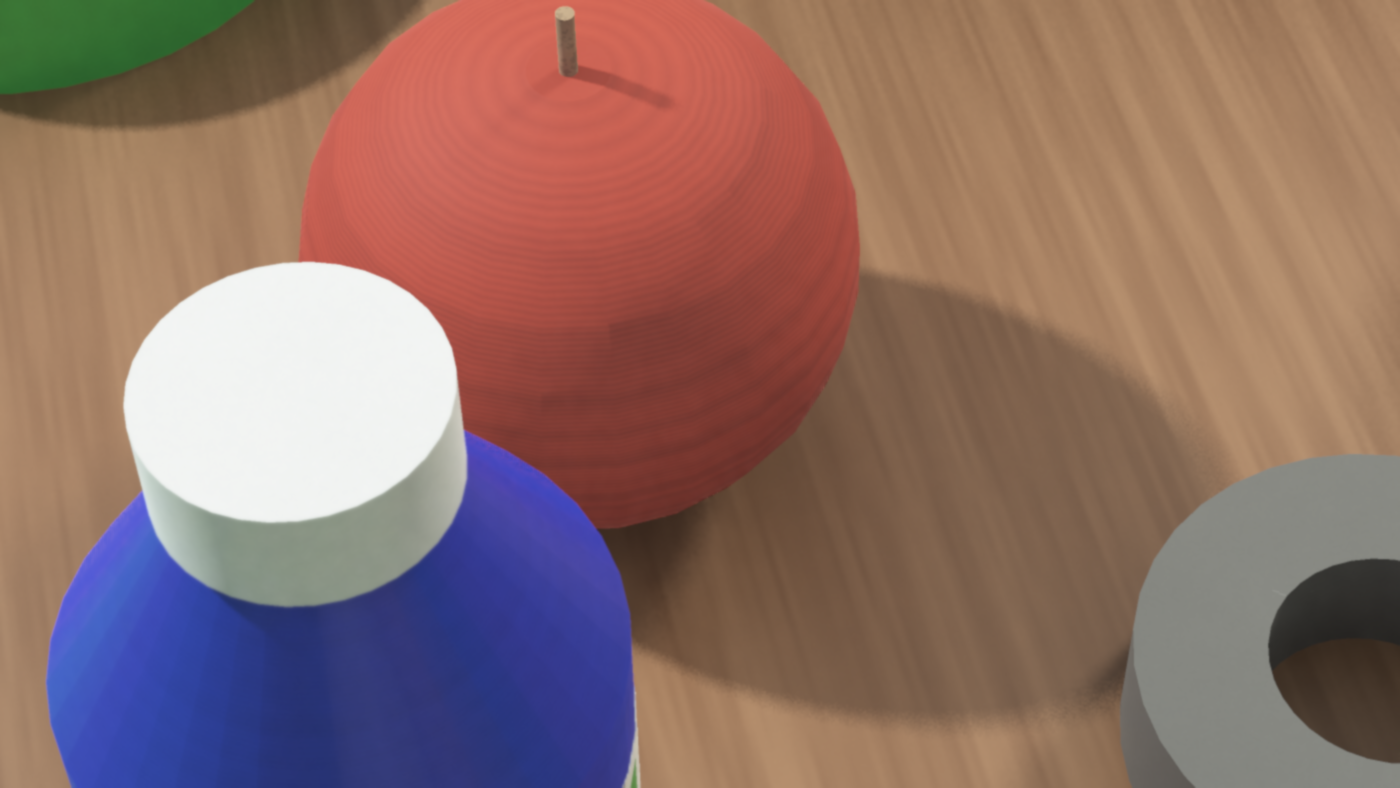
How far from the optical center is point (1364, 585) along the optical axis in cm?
41.5

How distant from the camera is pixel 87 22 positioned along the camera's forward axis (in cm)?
48.6

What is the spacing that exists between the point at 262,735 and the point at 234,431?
0.101ft

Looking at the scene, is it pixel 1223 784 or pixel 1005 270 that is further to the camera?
pixel 1005 270

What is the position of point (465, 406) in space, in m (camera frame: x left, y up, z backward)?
(0.030, -0.002, -0.396)

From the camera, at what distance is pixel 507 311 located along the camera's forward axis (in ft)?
1.27

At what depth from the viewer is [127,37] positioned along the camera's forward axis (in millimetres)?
491

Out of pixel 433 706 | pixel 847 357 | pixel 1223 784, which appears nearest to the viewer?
pixel 433 706

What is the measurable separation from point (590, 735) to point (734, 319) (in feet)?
0.34

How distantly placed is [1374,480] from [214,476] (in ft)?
0.65

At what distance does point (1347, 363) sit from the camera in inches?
17.94

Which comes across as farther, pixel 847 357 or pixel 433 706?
pixel 847 357

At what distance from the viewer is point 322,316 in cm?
28.3

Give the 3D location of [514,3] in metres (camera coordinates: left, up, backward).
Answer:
(0.025, 0.052, -0.408)

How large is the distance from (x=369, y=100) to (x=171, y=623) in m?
0.13

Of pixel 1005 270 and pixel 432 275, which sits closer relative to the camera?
pixel 432 275

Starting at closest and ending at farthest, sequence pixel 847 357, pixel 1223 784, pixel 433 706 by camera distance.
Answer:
1. pixel 433 706
2. pixel 1223 784
3. pixel 847 357

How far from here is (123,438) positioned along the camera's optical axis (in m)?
0.45

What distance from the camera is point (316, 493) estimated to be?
0.888ft

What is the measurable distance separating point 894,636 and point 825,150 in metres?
0.07

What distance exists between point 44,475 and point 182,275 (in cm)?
4.1

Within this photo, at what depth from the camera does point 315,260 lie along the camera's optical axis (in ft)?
1.34

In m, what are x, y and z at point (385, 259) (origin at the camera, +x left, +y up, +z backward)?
(0.040, 0.017, -0.394)
